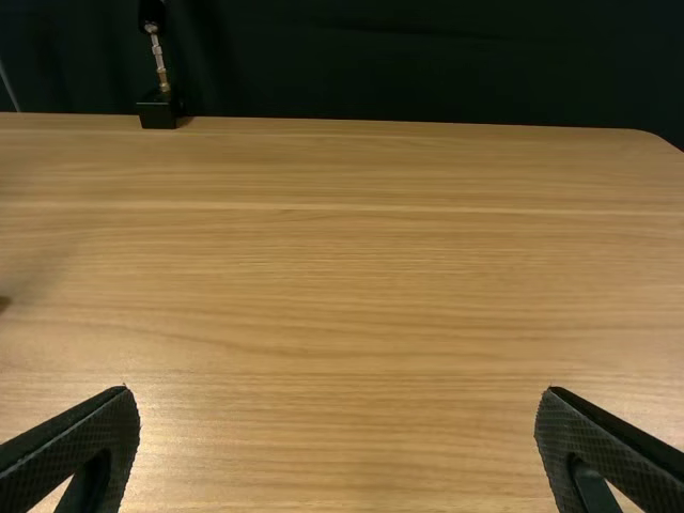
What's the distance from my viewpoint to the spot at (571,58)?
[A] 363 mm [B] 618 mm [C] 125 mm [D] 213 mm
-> B
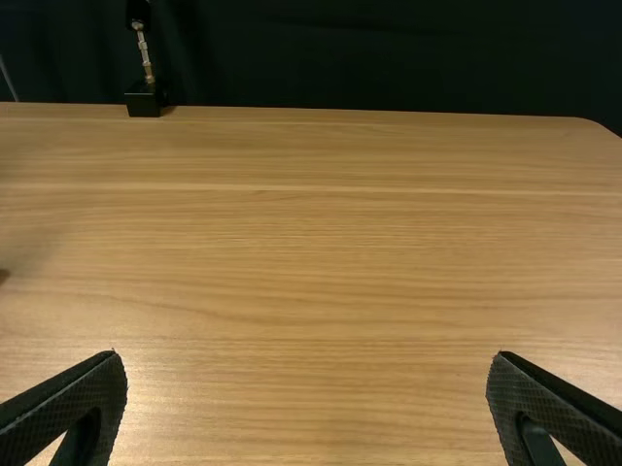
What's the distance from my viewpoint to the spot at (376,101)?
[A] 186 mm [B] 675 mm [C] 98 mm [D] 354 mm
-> B
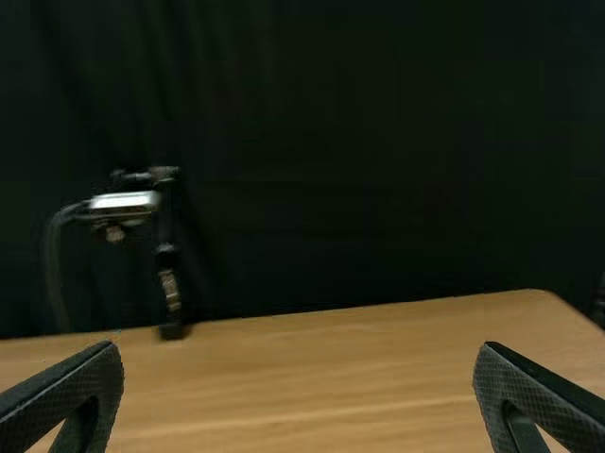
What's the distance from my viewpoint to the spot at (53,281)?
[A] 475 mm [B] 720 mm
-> B
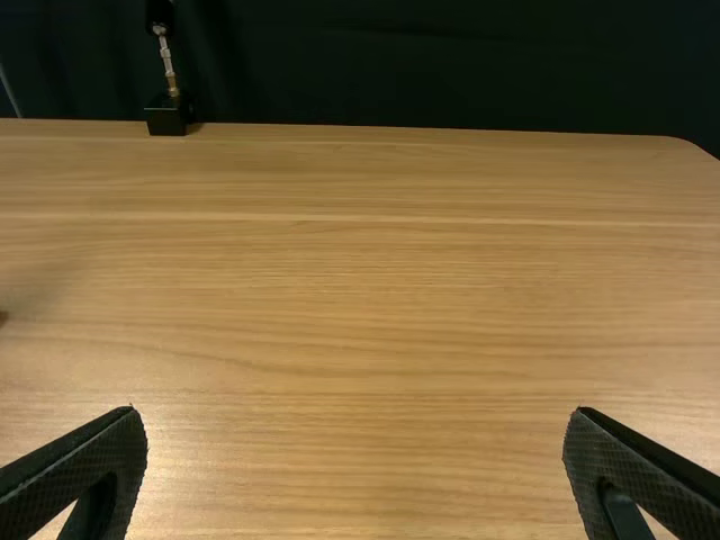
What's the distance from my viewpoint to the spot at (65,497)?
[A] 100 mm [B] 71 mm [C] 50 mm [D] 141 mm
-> B
